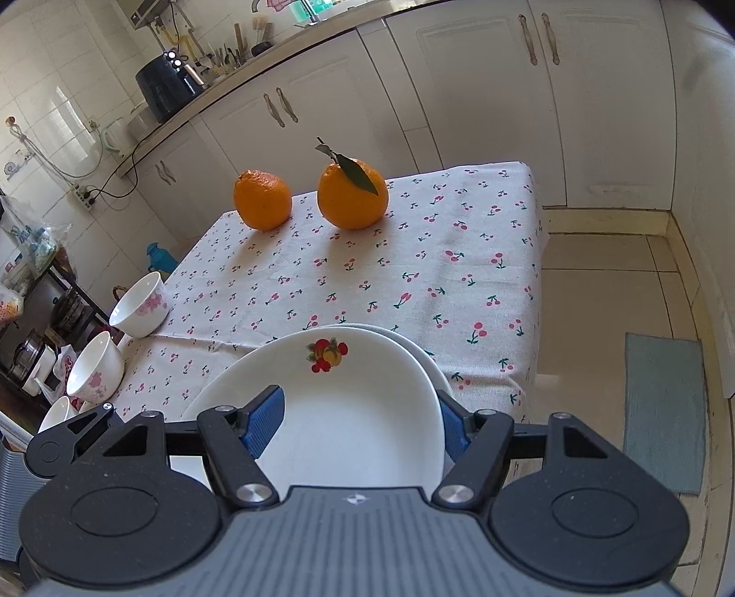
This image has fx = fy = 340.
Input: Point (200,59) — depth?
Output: Approx. 127.5 centimetres
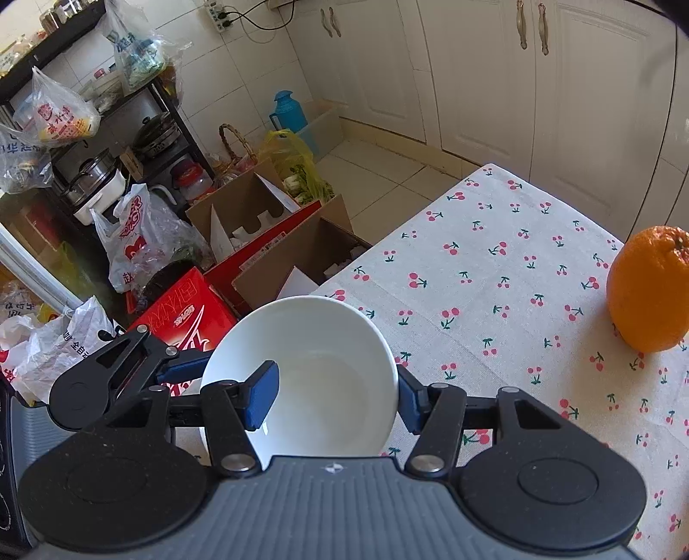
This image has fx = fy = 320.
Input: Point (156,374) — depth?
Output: Approx. 16.1 centimetres
